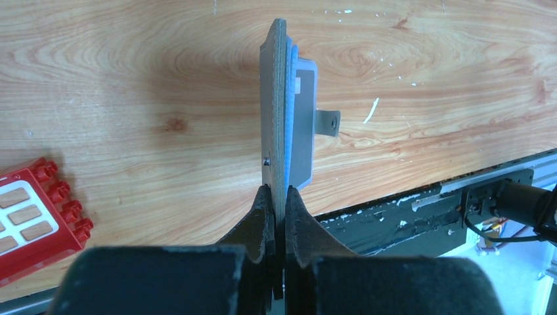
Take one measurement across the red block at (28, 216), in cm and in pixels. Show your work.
Actual size ~ 7.1 cm
Edges: (7, 170), (50, 264)
Size in the image = sqrt((50 - 7)**2 + (264 - 170)**2) = 103 px
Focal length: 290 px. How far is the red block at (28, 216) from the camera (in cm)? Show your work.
Depth = focal length * actual size / size in the image = 290 * 7.1 / 103 = 20.0 cm
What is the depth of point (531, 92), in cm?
46.7
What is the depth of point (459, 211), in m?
0.447
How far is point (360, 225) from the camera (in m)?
0.354
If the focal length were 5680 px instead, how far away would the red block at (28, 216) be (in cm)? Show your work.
Depth = focal length * actual size / size in the image = 5680 * 7.1 / 103 = 391.5 cm
